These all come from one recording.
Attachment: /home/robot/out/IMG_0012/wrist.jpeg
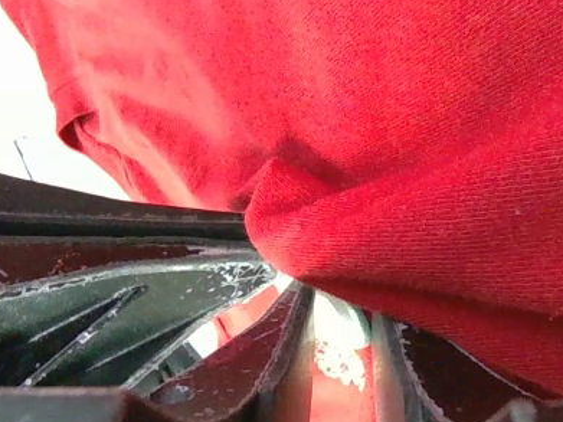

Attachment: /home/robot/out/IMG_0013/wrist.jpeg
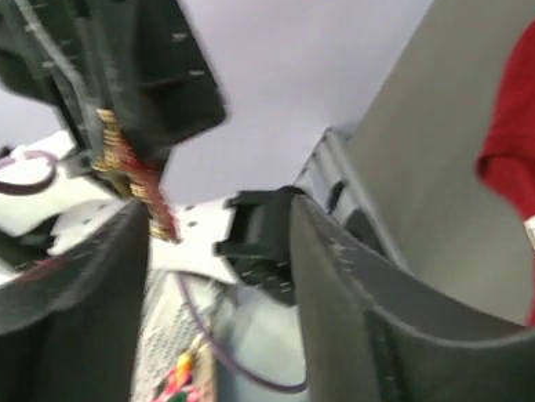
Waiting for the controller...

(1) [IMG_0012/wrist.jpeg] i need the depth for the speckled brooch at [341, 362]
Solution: 180 millimetres.
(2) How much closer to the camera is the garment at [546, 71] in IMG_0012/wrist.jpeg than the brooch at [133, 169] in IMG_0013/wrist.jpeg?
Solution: 75 millimetres.
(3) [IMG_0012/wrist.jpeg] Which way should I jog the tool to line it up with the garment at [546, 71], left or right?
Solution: Right.
